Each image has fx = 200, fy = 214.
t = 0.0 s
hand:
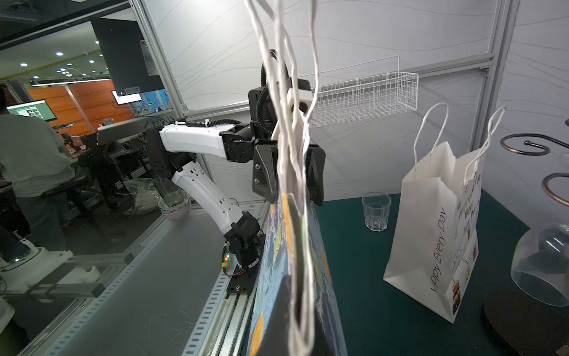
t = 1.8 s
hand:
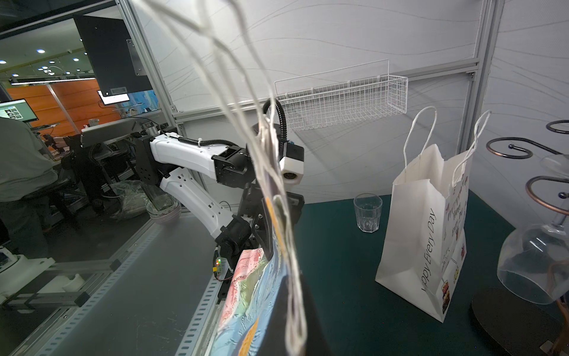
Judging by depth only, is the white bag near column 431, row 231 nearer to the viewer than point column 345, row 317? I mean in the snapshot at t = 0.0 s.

yes

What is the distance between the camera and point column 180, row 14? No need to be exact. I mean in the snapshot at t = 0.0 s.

Point column 180, row 14 sits about 62 cm away.

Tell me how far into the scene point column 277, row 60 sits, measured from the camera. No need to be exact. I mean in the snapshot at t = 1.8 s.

Estimated at 63 cm.

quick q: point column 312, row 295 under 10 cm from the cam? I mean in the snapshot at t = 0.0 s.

yes

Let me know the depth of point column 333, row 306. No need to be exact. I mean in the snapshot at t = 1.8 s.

Roughly 46 cm from the viewpoint.

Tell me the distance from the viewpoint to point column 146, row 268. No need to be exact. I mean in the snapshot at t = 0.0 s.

Somewhere near 66 cm.

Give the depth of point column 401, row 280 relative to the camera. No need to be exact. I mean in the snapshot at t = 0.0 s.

About 46 cm from the camera.

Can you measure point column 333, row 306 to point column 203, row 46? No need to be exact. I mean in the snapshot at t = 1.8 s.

They're about 78 cm apart.

